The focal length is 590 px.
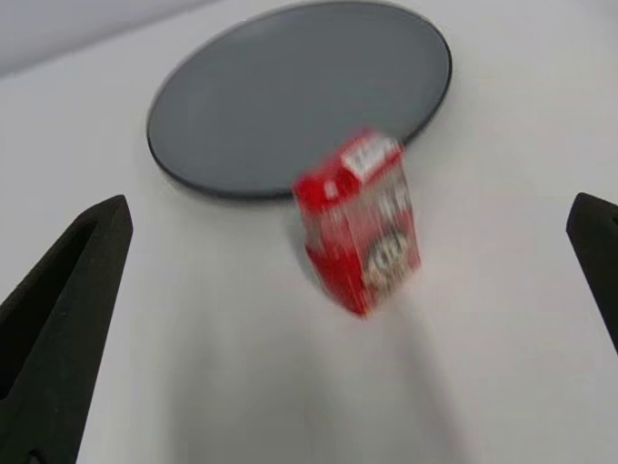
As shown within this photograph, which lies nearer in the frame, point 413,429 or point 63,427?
point 63,427

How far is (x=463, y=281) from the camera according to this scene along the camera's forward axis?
30.4 cm

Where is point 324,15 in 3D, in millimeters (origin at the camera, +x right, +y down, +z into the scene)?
(13, -181, 493)

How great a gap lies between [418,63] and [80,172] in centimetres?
26.5

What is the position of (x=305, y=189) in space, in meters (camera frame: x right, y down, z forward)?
(-0.001, -0.018, 0.254)

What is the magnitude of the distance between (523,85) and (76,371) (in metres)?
0.373

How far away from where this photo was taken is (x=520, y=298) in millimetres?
289

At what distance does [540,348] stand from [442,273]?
63 mm

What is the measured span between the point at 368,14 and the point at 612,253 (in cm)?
41.1

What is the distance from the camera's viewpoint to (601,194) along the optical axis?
32.0cm

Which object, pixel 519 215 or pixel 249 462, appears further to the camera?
pixel 519 215

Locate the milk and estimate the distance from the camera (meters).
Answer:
(359, 222), 0.264 meters

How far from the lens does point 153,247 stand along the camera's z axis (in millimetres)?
375

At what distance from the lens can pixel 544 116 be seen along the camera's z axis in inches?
14.61

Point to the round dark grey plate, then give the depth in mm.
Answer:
(285, 86), 451 mm

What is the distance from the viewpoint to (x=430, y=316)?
0.295m

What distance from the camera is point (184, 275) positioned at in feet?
1.156

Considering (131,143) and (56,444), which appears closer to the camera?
(56,444)

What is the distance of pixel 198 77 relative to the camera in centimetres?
47.5
